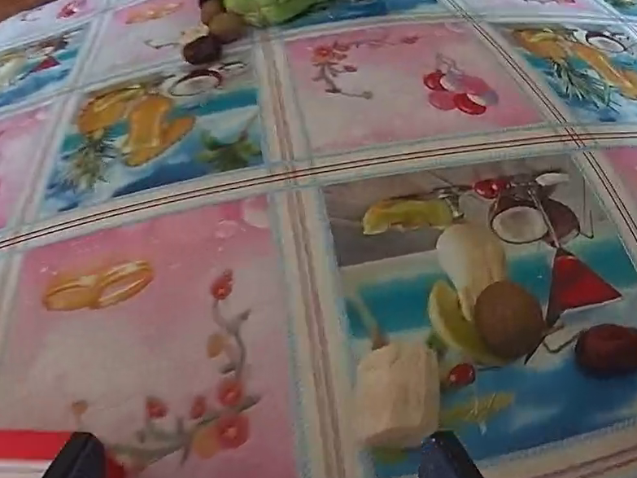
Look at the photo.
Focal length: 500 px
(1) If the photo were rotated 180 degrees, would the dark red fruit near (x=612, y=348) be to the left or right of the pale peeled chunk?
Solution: Left
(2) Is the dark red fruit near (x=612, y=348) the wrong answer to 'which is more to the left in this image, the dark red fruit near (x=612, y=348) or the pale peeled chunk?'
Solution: Yes
